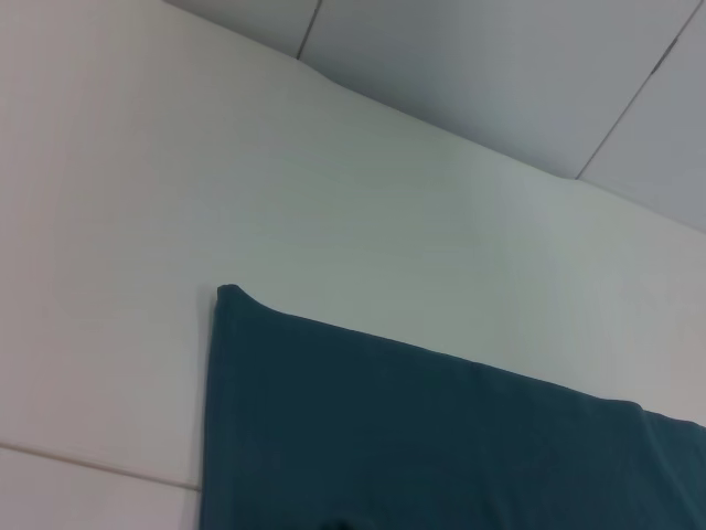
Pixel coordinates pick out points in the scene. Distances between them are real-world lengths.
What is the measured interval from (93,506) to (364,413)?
149mm

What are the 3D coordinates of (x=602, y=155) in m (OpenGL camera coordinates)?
(0.312, 0.140, -0.825)

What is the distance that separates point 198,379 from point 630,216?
657mm

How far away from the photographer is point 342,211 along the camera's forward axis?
0.54 metres

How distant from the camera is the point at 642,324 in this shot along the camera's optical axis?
609 mm

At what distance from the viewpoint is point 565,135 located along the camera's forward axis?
808 millimetres

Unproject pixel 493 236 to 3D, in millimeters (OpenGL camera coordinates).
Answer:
(136, 31, -619)

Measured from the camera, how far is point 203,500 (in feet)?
0.93

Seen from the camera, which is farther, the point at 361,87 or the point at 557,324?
the point at 361,87

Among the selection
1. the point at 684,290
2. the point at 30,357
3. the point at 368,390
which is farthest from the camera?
the point at 684,290

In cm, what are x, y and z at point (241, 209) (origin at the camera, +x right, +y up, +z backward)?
(-7.4, 4.3, -47.6)

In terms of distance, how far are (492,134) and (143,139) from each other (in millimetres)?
454

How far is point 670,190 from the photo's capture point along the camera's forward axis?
86.0 centimetres

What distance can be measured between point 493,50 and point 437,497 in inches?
21.88

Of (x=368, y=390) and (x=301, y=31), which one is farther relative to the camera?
(x=301, y=31)

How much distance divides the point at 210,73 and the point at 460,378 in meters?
0.38

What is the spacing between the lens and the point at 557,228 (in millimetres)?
704

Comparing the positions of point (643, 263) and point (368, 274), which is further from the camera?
point (643, 263)

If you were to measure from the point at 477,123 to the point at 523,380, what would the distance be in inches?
16.82

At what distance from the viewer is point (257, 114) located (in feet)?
2.00

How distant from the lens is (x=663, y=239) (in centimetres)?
81.7

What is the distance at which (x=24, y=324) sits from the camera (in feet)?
1.05

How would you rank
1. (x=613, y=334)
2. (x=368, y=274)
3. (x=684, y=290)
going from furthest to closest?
1. (x=684, y=290)
2. (x=613, y=334)
3. (x=368, y=274)
